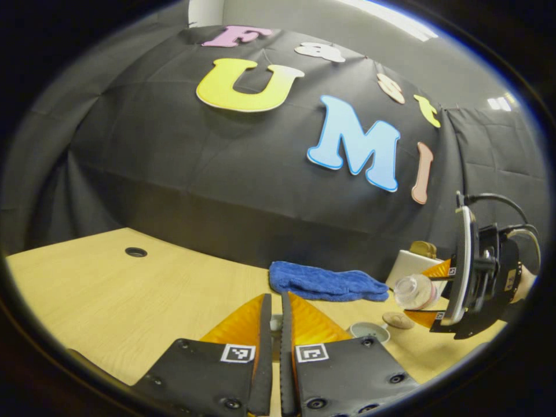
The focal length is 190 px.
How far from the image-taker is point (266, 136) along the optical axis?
52.8cm

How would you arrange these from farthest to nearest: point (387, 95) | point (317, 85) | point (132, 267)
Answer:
point (387, 95)
point (317, 85)
point (132, 267)

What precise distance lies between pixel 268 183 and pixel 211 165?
17.7cm

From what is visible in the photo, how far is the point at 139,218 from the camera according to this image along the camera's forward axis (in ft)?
1.546

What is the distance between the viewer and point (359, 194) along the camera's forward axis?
0.584 metres

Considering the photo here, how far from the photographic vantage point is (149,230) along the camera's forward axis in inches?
18.99

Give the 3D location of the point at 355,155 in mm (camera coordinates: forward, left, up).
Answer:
(578, -267, 210)

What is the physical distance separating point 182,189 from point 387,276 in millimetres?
836

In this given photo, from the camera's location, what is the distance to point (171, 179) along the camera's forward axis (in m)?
0.475

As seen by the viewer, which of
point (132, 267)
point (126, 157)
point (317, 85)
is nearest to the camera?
point (132, 267)

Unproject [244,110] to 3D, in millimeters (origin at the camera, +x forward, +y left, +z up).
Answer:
(489, 100, 344)

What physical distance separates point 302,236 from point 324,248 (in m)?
0.090

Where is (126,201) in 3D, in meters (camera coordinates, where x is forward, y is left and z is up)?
(0.456, 0.495, 0.030)

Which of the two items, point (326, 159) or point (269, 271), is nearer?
point (269, 271)

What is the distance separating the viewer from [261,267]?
547 millimetres

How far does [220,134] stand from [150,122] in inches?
10.48

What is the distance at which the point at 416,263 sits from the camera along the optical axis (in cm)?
47.3

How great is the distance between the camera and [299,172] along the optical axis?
0.548 m

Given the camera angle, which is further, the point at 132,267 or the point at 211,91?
the point at 211,91

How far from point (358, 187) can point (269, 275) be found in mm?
431

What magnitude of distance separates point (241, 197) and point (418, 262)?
0.628 m

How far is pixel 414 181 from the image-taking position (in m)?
0.640

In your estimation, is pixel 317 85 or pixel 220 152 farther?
pixel 317 85
